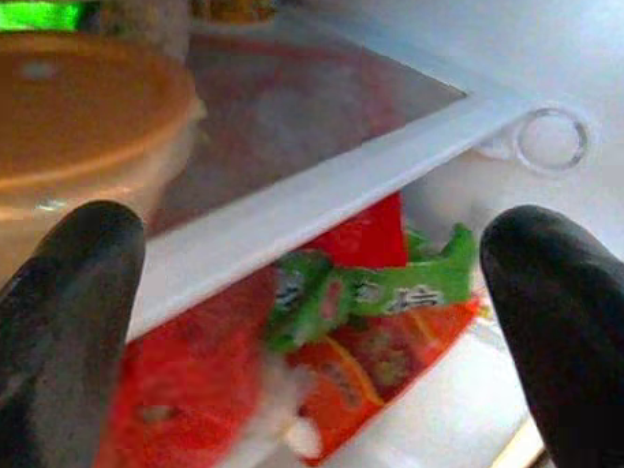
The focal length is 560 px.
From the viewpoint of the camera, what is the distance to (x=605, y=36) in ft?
1.14

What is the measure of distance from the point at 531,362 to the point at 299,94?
0.30 meters

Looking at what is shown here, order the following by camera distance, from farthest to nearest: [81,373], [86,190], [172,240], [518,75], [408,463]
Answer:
1. [408,463]
2. [518,75]
3. [172,240]
4. [86,190]
5. [81,373]

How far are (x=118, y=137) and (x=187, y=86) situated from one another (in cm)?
4.8

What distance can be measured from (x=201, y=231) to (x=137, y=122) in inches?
2.54

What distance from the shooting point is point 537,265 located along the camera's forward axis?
3.44 inches

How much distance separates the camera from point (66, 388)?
6.7cm

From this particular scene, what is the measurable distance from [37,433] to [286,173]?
0.24 m

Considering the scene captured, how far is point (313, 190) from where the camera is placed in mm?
279

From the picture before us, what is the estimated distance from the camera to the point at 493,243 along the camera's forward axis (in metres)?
0.10

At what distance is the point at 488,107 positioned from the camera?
0.39 meters

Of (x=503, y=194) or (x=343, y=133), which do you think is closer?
(x=343, y=133)

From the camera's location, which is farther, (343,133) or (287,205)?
(343,133)

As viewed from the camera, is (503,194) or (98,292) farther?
(503,194)

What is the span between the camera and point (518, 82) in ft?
1.28

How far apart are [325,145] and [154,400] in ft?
0.58

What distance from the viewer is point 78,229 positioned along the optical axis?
0.09 meters

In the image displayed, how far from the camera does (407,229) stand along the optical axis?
1.370ft

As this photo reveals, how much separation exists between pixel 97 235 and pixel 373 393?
0.36 m

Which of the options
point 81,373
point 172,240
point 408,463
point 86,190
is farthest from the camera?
point 408,463

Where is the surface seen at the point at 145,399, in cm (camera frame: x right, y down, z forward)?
(-9.5, 9.4, 31.5)

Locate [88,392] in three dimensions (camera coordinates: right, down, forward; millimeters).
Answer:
(-31, 22, 75)

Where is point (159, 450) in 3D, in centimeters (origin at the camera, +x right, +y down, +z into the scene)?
(-9.0, 12.7, 32.6)
